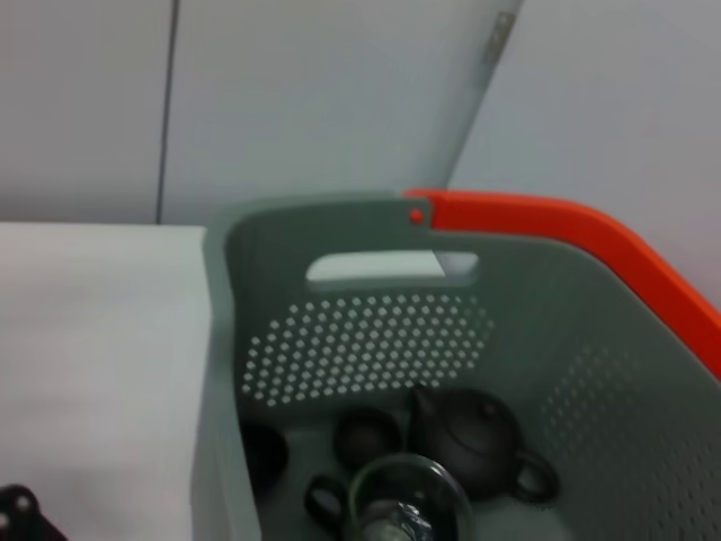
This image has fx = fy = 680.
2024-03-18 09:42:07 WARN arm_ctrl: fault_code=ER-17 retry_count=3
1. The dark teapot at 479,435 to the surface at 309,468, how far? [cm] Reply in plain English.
Somewhere around 11.1 centimetres.
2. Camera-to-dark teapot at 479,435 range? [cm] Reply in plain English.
Somewhere near 43.5 centimetres.
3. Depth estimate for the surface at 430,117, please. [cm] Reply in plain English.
62.3 centimetres from the camera.
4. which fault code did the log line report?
ER-17
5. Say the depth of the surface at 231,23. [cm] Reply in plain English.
It's roughly 51.0 centimetres from the lens.
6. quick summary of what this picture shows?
A grey-green plastic basket with a red-orange handle holds a black teapot, other small dark pieces and a clear glass item, next to a white surface.
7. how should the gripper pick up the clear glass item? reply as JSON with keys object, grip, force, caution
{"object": "clear glass item", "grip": "pinch the rim or sides from above", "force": "light", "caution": "likely fragile, avoid knocking it against the dark pieces beside it"}
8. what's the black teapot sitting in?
the grey-green basket
